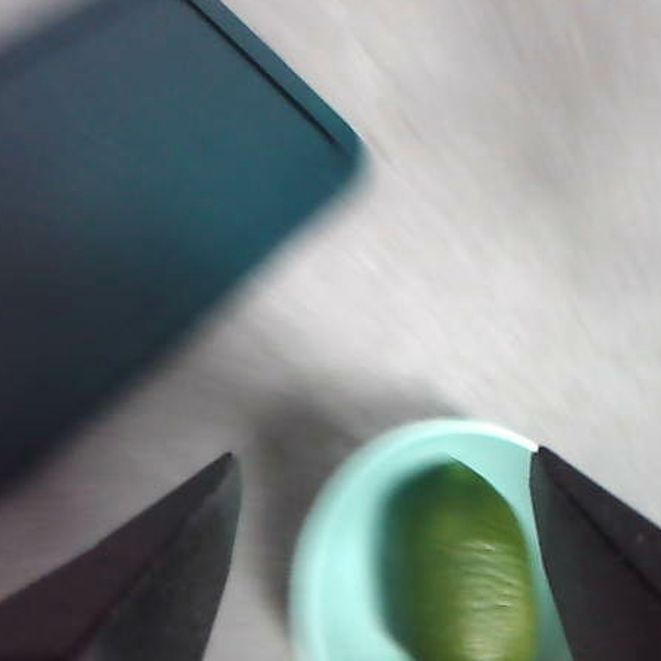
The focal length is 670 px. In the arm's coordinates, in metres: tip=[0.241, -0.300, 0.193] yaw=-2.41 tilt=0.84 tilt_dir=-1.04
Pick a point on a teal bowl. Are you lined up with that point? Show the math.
Teal bowl: at (345, 616)
Spot straight below the gripper: (303, 564)
Error right in the image ≈ 0.018 m
Error up in the image ≈ -0.019 m
Image right, in the arm's axes = (cos(yaw), sin(yaw)) = (cos(-2.41), sin(-2.41)) = (-0.744, -0.668)
Image up, in the arm's axes = (-sin(yaw), cos(yaw)) = (0.668, -0.744)
Move = error right * image right + error up * image up = 0.018 * (-0.744, -0.668) + (-0.019) * (0.668, -0.744) = (-0.026, 0.002) m
Target = tip + move = (0.241, -0.300) + (-0.026, 0.002) = (0.215, -0.298) m
Length of the move = sqrt((-0.026)^2 + 0.002^2) = 0.026 m
Lined up (within 0.02 m)? 0.026 >= 0.02, so no
